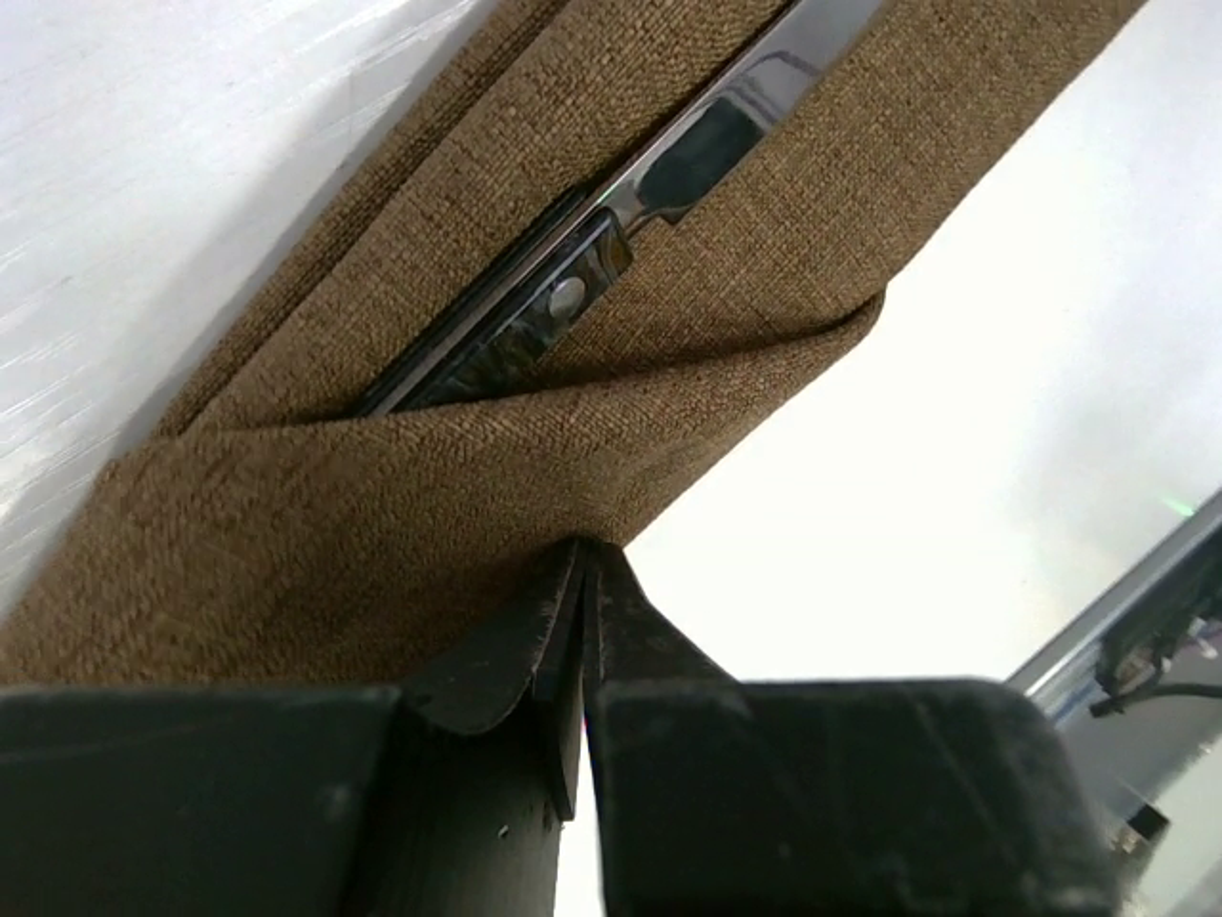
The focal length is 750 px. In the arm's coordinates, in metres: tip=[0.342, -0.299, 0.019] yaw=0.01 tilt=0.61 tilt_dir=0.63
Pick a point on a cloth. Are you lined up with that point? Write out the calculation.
Cloth: pixel (277, 539)
Spot straight below the gripper: (573, 534)
Gap right in the image ≈ -0.054 m
Gap up in the image ≈ 0.029 m
Image right, in the arm's axes = (cos(yaw), sin(yaw)) = (cos(0.01), sin(0.01)) = (1.000, 0.010)
Image up, in the arm's axes = (-sin(yaw), cos(yaw)) = (-0.010, 1.000)
Move = gap right · image right + gap up · image up = -0.054 · (1.000, 0.010) + 0.029 · (-0.010, 1.000) = (-0.054, 0.028) m
New position = tip + move = (0.342, -0.299) + (-0.054, 0.028) = (0.288, -0.271) m
Distance to move = √((-0.054)² + 0.028²) = 0.061 m
Lined up (within 0.02 m)? 0.061 ≥ 0.02, so no
